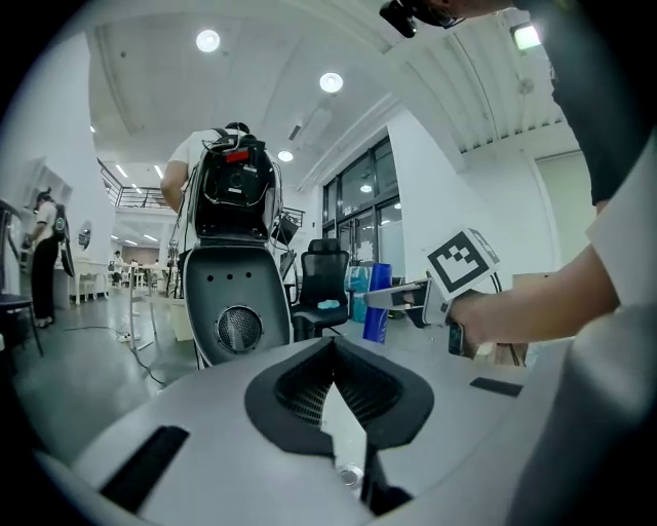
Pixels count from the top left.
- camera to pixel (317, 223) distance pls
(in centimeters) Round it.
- approximately 557 cm
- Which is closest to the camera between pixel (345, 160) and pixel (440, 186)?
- pixel (440, 186)
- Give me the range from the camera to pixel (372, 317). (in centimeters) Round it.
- approximately 25 cm
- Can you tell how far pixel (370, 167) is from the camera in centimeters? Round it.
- approximately 386 cm
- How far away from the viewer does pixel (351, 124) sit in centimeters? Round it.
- approximately 366 cm
